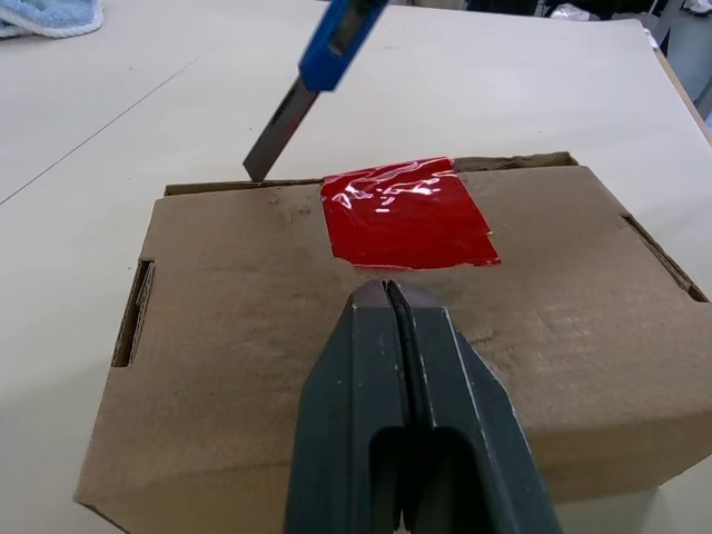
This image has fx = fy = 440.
the spot at pixel (141, 284) distance from lens ... 113 mm
distance from camera to the spot at pixel (260, 391) ... 91 mm
camera range to the glossy bright red tape at pixel (405, 215) ... 134 mm
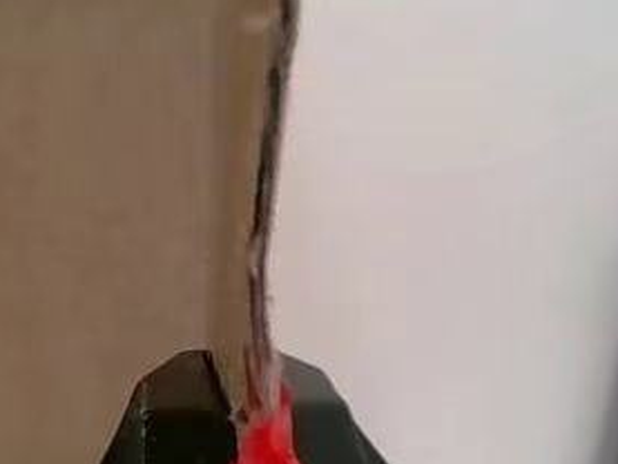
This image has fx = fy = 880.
the spot at pixel (585, 195) distance from lens ... 221 mm
distance from camera to the spot at pixel (25, 61) ... 127 mm
camera range to the spot at pixel (581, 449) ... 220 mm
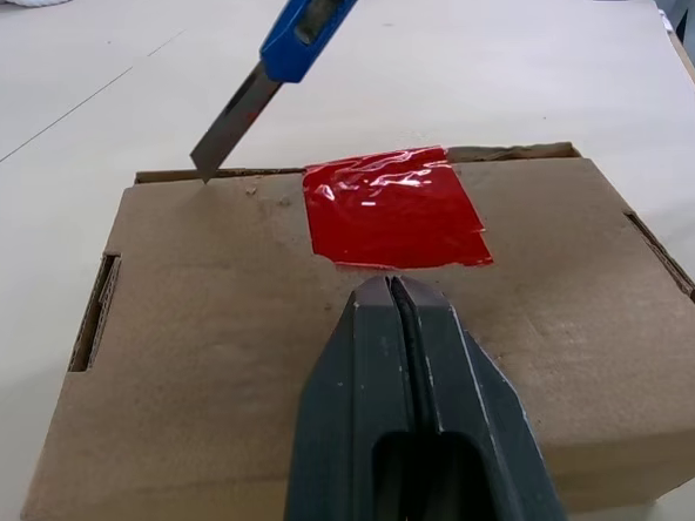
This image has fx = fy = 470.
the tape at pixel (396, 205) distance from lens ... 132 mm
distance from camera to the cutter at pixel (299, 22) ... 123 mm
camera range to the box at pixel (217, 335) ... 103 mm
